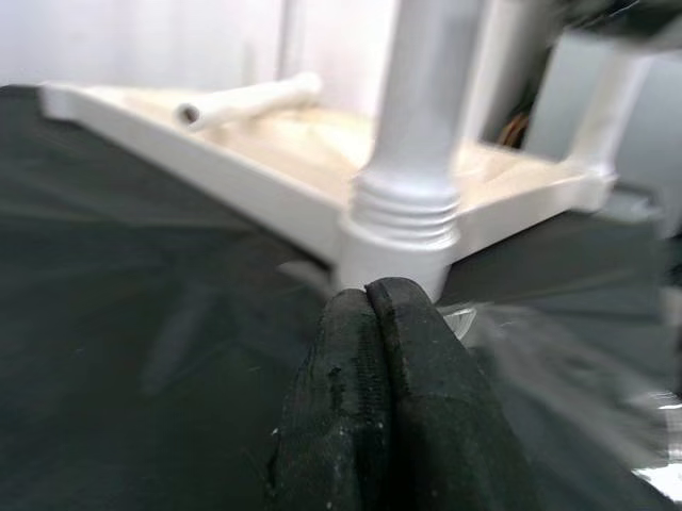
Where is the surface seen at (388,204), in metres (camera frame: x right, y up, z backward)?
(0.016, 0.021, -0.174)

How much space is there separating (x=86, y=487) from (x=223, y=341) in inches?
2.52

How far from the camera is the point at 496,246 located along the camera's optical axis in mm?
293

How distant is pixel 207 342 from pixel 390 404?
11.5 cm

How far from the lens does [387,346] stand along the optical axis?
6.9 cm

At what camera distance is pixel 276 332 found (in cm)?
17.3

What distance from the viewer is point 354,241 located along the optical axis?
0.19 metres

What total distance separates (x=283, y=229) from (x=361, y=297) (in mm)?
180

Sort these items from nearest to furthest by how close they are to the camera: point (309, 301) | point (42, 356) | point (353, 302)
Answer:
point (353, 302) → point (42, 356) → point (309, 301)

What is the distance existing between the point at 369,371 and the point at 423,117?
0.12m

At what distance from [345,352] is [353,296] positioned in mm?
21

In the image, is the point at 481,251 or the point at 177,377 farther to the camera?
the point at 481,251

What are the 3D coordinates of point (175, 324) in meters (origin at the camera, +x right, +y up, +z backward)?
(-0.067, -0.026, -0.165)

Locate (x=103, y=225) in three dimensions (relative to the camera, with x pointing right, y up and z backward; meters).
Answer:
(-0.131, 0.016, -0.228)

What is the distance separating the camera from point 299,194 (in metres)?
0.23

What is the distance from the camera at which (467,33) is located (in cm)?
15.0

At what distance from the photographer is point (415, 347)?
6.7cm

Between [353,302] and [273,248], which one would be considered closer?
[353,302]

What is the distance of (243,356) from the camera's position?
15.6 cm

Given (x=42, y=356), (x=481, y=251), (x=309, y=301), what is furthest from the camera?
(x=481, y=251)

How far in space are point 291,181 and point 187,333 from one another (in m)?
0.11

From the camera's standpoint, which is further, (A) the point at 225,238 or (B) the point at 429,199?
(A) the point at 225,238

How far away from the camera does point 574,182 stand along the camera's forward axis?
40.5 cm
